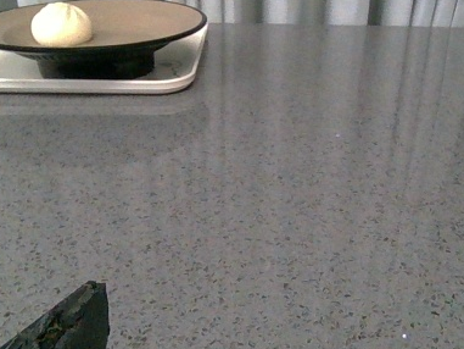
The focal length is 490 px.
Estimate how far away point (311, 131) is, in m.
0.38
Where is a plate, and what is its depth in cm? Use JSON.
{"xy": [152, 16], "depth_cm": 56.1}
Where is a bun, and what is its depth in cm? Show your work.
Pixel: (60, 25)
Endpoints: (31, 25), (91, 25)
Size in the image = 91 - 31 = 60 px
Real size: about 5.7 cm
Distance from the camera = focal length * real size / size in the image = 490 * 5.7 / 60 = 46.5 cm
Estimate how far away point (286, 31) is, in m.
0.67
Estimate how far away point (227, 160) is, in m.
0.34
